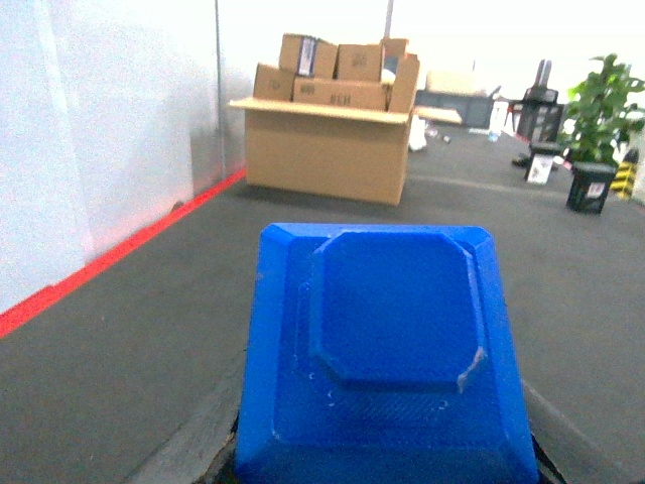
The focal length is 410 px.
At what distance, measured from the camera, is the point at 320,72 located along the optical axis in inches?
44.50

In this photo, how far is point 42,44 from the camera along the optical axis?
0.599m

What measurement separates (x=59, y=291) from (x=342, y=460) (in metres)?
0.756

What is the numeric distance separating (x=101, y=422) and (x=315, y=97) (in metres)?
0.932

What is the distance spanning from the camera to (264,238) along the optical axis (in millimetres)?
74

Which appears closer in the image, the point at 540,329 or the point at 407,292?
the point at 407,292

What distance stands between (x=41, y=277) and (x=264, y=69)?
77.0 centimetres

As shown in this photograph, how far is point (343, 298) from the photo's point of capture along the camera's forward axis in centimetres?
6.6

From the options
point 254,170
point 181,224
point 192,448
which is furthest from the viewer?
point 254,170

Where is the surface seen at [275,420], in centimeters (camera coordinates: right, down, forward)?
(-0.8, 2.5, 6.0)

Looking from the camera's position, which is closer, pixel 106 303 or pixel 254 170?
pixel 106 303

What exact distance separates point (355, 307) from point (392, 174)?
108.6 cm

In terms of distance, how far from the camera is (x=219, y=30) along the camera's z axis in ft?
3.558

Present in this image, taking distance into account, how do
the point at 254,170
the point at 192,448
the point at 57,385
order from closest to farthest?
1. the point at 192,448
2. the point at 57,385
3. the point at 254,170

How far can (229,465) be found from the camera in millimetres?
60

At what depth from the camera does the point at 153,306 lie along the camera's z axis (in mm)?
636

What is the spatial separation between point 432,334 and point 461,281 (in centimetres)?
1.1

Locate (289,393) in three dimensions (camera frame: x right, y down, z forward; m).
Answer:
(-0.006, 0.022, 0.062)

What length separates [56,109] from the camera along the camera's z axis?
0.638 m

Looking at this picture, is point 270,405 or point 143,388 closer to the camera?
point 270,405

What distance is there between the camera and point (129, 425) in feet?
1.422

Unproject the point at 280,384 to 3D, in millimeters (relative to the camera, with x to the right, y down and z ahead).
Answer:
(-8, 20, 63)

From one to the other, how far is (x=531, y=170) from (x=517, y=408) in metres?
1.678
